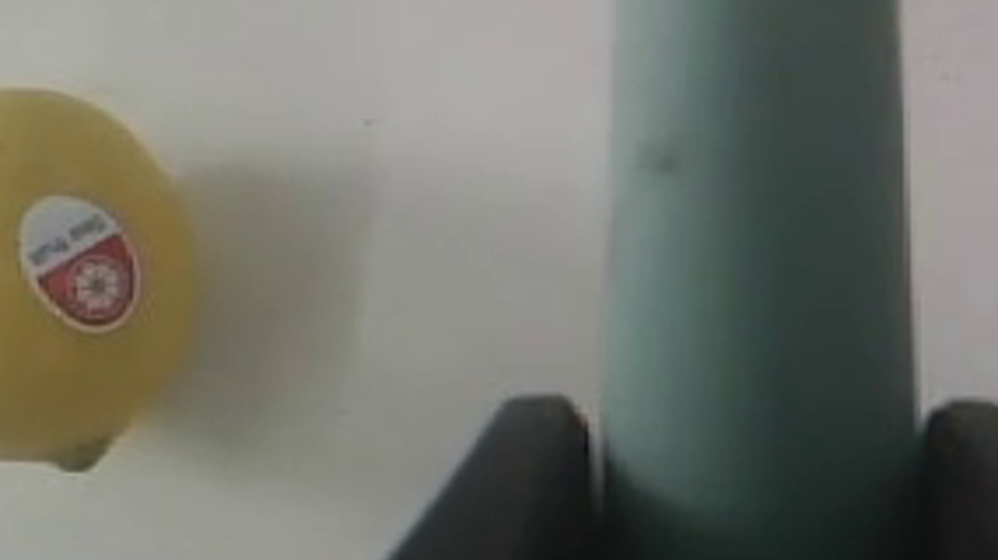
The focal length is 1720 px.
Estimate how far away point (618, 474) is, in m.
0.108
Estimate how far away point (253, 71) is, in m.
0.339
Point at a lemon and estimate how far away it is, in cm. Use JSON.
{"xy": [8, 239], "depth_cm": 27.7}
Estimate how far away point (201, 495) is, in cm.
31.9
